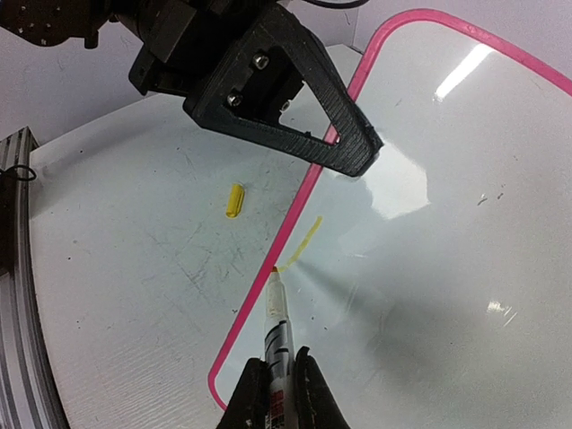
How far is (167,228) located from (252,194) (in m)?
0.109

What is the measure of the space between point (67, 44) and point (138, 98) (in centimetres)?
18.0

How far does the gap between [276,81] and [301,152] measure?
4.2cm

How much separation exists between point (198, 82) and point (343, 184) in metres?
0.085

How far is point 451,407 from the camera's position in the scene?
0.119 meters

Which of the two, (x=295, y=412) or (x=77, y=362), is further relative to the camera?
(x=77, y=362)

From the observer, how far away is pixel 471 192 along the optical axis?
0.359ft

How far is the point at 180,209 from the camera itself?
35.5cm

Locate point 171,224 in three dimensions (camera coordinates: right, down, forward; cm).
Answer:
(-13.2, 1.2, 34.1)

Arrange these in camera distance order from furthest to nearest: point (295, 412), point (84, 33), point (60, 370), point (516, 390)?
1. point (60, 370)
2. point (84, 33)
3. point (516, 390)
4. point (295, 412)

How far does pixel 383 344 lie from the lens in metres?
0.137

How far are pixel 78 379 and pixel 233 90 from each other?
0.294 m

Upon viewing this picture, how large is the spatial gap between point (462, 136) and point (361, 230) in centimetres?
6.0

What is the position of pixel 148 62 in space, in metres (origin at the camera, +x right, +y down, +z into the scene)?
(-0.061, -0.068, 0.117)

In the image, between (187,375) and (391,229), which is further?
(187,375)

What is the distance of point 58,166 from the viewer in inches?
15.61

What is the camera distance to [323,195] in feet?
0.474

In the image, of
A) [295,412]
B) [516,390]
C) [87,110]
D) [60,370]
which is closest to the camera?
[295,412]

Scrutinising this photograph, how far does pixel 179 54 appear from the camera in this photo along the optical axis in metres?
0.115

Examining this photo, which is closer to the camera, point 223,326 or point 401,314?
point 401,314

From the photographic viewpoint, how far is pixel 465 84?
0.339 ft

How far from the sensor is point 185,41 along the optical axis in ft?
0.367

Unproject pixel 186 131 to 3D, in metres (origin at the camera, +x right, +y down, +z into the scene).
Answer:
(-0.153, -0.128, 0.447)
